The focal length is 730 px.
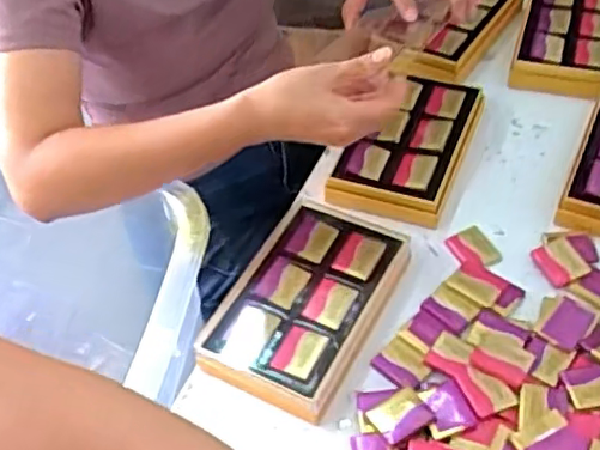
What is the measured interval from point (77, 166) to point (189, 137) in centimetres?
10.4

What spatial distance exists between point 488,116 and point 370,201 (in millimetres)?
175

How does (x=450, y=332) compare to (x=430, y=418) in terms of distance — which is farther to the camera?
(x=450, y=332)

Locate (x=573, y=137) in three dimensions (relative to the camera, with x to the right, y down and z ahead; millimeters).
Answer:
(258, -83, 697)

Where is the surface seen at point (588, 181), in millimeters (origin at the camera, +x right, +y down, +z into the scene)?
(246, -37, 627)

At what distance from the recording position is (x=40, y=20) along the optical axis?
0.633 meters

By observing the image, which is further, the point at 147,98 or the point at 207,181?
the point at 207,181

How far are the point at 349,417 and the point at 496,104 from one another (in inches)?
14.97

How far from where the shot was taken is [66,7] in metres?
0.641

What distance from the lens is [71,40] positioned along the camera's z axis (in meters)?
0.658

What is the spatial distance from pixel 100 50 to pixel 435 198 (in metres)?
0.368

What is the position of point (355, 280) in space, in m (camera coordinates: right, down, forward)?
(0.044, 0.045, 0.587)

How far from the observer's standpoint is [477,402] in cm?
52.4

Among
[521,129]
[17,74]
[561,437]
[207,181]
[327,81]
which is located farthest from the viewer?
[207,181]

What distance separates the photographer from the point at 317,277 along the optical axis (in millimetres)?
593

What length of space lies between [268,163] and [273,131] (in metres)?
0.353

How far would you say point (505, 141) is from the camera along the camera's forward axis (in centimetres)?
71.5

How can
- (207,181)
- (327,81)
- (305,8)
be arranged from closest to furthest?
(327,81) < (207,181) < (305,8)

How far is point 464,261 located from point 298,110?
197 mm

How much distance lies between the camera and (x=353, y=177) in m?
0.662

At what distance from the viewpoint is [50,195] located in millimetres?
623

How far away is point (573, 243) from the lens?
0.620m
